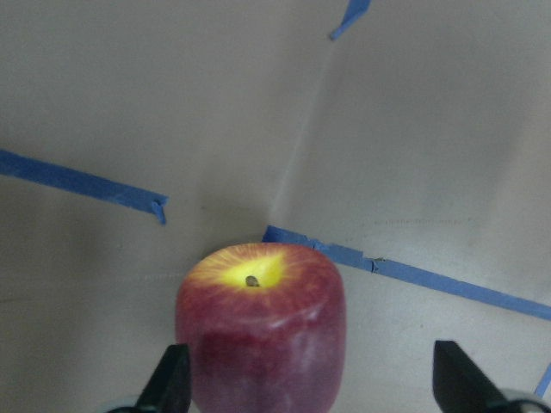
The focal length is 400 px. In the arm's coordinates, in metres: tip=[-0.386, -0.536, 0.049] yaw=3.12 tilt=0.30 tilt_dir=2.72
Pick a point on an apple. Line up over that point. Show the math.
Apple: pixel (261, 310)
Where the gripper would land: (308, 351)
Offset right in the picture ~ -0.018 m
Offset up in the picture ~ 0.020 m
Picture right, in the arm's axes = (cos(yaw), sin(yaw)) = (cos(3.12), sin(3.12)) = (-1.000, 0.022)
Picture up, in the arm's axes = (-sin(yaw), cos(yaw)) = (-0.022, -1.000)
Move = offset right * picture right + offset up * picture up = -0.018 * (-1.000, 0.022) + 0.020 * (-0.022, -1.000) = (0.018, -0.020) m
Target = tip + move = (-0.386, -0.536) + (0.018, -0.020) = (-0.368, -0.556) m
Length of the move = sqrt(0.018**2 + (-0.020)**2) = 0.027 m
Lined up before moving (within 0.02 m)? 0.027 >= 0.02, so no
